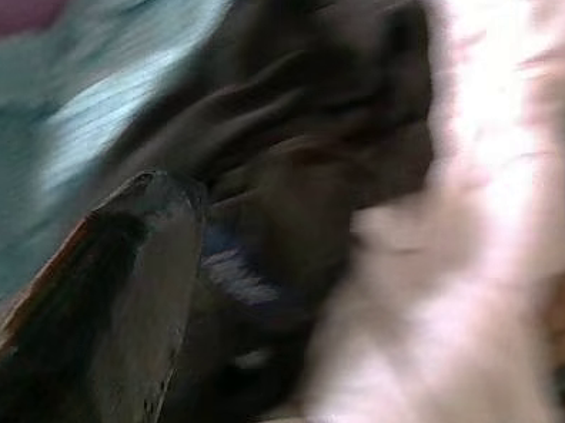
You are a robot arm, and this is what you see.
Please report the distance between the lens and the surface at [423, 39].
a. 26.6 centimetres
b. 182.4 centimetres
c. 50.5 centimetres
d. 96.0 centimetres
a. 26.6 centimetres

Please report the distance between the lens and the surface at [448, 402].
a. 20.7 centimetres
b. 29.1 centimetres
a. 20.7 centimetres

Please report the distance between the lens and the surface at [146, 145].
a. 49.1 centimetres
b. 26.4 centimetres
b. 26.4 centimetres

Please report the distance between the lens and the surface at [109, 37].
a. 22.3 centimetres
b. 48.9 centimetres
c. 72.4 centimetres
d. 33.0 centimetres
d. 33.0 centimetres

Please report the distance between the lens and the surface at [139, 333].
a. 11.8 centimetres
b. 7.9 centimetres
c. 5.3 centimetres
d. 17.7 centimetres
b. 7.9 centimetres

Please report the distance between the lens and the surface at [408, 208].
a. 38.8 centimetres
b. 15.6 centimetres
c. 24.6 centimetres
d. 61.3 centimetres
c. 24.6 centimetres

